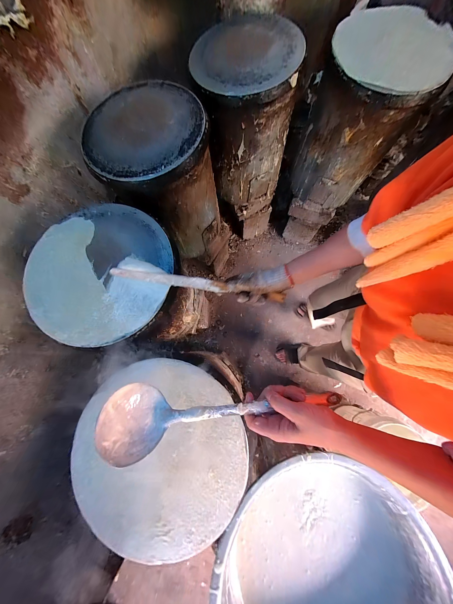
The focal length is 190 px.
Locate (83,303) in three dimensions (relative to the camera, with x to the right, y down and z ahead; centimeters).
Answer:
(-34.3, 0.5, 46.3)

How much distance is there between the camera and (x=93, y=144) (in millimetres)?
561

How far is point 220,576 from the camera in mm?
424

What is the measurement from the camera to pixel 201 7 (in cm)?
70.4

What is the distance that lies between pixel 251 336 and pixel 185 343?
0.429m

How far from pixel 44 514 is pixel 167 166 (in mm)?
1128

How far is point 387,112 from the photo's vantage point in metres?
0.593

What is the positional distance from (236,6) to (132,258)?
39.31 inches

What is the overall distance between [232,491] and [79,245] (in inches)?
25.65

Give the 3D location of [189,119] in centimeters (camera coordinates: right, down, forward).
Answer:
(-10.6, -52.5, 55.6)

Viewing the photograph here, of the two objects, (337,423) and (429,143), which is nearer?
(337,423)

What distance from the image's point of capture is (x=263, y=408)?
27.9cm

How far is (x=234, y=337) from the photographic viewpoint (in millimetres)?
1260

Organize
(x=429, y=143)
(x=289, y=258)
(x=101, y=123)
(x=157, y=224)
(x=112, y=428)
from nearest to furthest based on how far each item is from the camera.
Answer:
(x=112, y=428) → (x=157, y=224) → (x=101, y=123) → (x=429, y=143) → (x=289, y=258)

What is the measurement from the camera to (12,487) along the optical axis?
2.008ft

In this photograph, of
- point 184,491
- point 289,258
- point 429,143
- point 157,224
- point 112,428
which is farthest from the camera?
point 289,258

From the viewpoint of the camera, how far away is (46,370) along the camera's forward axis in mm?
877

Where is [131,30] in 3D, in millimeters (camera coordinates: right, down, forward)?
(-375, -1078, 764)

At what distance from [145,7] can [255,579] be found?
78.50 inches

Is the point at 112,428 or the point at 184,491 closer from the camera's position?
the point at 112,428

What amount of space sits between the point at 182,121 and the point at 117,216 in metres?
0.336

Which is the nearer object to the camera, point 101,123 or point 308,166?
point 101,123

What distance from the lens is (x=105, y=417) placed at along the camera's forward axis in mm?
247
